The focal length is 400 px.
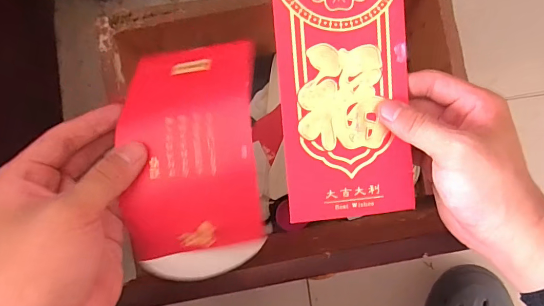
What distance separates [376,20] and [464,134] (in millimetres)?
98

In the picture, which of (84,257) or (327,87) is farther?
(327,87)

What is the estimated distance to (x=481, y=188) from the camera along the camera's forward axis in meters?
0.225

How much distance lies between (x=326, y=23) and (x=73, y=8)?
1.579 ft

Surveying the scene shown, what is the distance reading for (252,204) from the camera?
275 millimetres

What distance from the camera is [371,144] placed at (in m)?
0.273

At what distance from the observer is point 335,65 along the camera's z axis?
26.9cm

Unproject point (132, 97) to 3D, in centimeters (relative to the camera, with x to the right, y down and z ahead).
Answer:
(-9.4, -3.8, 28.9)

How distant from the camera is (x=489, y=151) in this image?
0.226 m

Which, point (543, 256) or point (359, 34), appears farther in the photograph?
point (359, 34)

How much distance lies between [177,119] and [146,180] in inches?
1.72

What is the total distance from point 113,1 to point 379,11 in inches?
17.96

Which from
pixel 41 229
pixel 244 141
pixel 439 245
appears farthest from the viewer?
pixel 439 245

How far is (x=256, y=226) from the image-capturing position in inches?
11.33

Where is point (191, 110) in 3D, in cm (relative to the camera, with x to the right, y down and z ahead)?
(-5.1, -2.8, 26.9)

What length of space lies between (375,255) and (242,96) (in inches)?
7.01

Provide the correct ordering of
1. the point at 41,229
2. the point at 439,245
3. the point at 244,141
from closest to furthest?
the point at 41,229 → the point at 244,141 → the point at 439,245

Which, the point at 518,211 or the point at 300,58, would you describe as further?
the point at 300,58

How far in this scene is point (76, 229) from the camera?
22.5cm

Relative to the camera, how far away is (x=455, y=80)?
0.262 meters

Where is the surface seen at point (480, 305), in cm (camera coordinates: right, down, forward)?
(24.6, 17.9, 44.9)

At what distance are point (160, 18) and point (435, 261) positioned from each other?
44.8cm

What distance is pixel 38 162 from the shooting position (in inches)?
10.02
